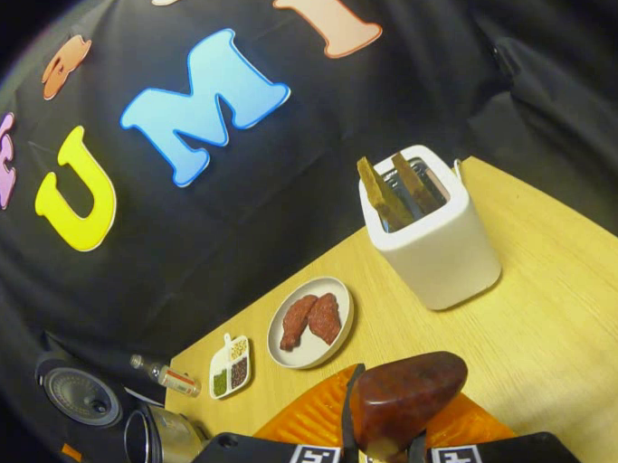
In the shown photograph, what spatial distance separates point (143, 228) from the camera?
0.713 metres

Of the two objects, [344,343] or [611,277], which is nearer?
[611,277]

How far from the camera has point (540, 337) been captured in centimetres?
22.4

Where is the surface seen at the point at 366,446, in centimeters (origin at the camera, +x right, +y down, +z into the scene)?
(1.4, 8.4, 7.3)

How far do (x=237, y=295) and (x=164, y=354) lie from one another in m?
0.473

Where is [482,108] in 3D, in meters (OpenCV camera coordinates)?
(0.455, -0.409, 0.641)

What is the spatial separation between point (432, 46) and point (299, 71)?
0.362 m

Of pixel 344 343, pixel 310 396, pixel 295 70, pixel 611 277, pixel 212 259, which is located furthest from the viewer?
pixel 212 259

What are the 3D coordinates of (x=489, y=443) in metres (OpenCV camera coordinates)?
(0.049, 0.073, 0.052)

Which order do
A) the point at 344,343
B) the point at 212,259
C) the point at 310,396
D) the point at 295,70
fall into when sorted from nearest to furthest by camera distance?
the point at 310,396 → the point at 344,343 → the point at 295,70 → the point at 212,259

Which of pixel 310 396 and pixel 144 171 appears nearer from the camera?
pixel 310 396

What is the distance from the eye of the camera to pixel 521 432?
0.160m

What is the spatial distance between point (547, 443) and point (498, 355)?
26.5 cm

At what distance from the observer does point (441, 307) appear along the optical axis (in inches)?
13.56

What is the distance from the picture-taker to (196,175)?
2.231 feet

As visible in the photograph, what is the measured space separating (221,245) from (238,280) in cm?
13.2

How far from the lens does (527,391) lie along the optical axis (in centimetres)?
19.1

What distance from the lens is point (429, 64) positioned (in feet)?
1.992

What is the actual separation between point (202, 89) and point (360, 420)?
74.5 cm

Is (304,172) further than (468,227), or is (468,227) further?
(304,172)

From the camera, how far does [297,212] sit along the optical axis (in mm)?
756

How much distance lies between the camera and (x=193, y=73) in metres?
0.567

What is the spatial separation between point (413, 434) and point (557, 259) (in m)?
0.352
